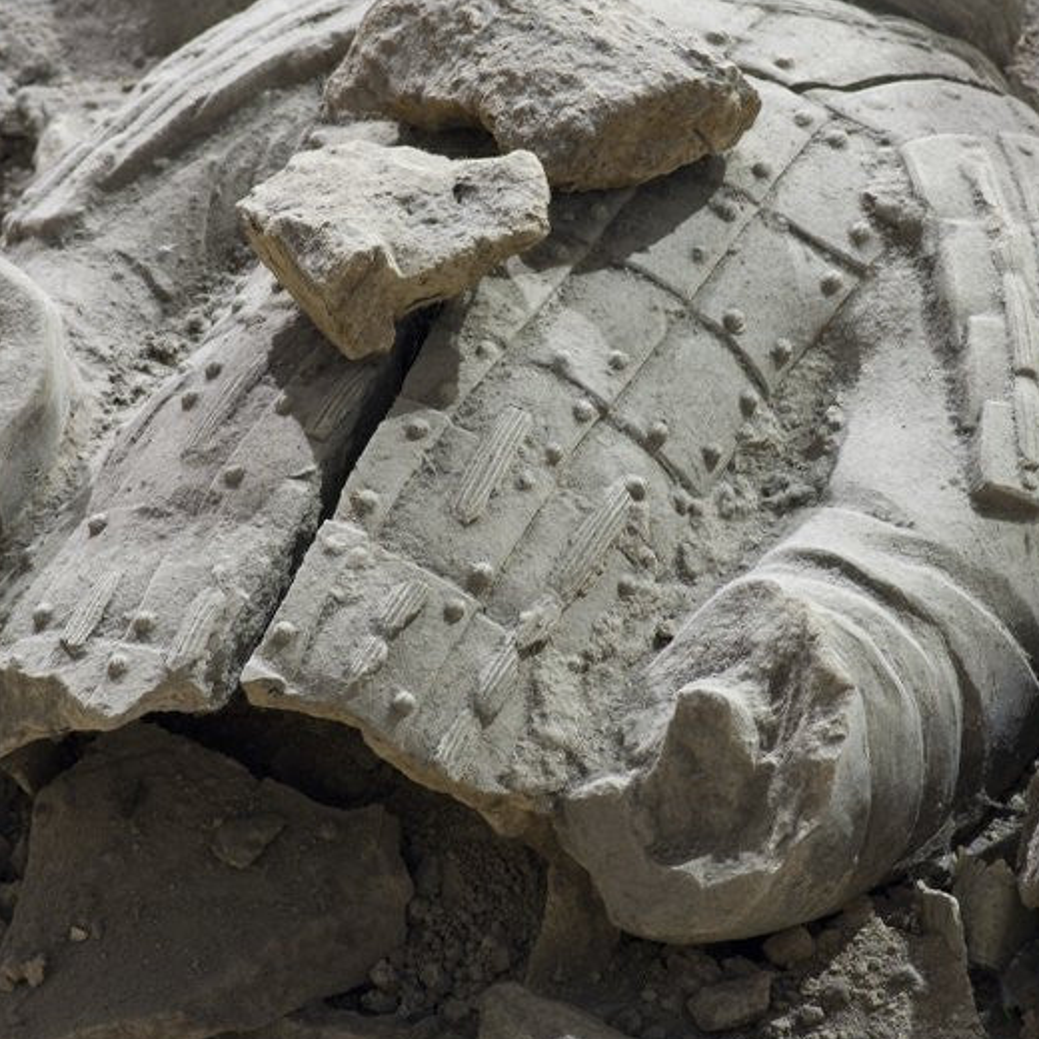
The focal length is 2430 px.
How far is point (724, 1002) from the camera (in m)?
3.21
